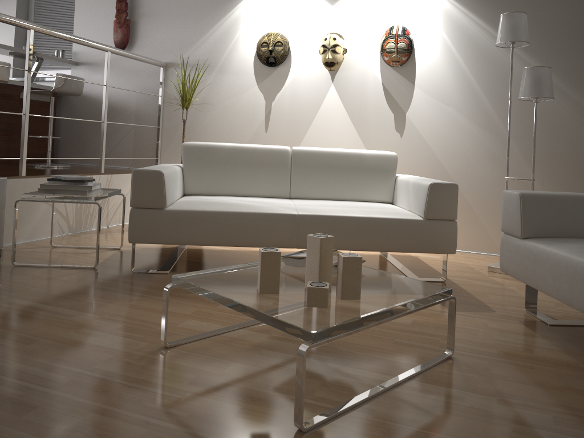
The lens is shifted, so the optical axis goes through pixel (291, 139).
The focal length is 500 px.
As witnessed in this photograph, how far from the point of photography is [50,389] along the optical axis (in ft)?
4.69

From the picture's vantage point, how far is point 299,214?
2.69m

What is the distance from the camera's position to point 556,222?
2.22 m

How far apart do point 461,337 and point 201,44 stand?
3.52m

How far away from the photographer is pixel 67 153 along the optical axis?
5.23 metres

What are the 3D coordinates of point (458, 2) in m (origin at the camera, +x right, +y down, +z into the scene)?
(1.29, -1.06, 3.88)

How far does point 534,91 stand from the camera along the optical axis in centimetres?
306

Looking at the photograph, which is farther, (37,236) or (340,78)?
(340,78)

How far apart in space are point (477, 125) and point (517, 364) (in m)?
2.31

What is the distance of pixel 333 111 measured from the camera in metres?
4.21

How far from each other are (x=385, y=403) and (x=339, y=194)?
1896 mm

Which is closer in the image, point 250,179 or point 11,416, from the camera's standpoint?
point 11,416

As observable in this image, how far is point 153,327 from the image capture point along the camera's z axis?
1955mm

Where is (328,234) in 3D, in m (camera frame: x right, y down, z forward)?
(0.19, 0.51, 2.68)

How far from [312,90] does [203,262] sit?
6.04 feet

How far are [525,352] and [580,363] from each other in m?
0.18

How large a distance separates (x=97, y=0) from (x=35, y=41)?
3.50ft

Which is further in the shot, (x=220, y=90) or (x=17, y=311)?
(x=220, y=90)

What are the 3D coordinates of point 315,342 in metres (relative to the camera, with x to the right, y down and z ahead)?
(0.06, 0.53, 1.29)

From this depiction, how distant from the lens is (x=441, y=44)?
3917 millimetres

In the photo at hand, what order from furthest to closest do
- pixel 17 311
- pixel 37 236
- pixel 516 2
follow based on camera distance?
pixel 516 2 → pixel 37 236 → pixel 17 311

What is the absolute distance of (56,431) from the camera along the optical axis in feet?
4.04

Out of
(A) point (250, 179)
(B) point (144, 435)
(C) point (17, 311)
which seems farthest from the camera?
(A) point (250, 179)
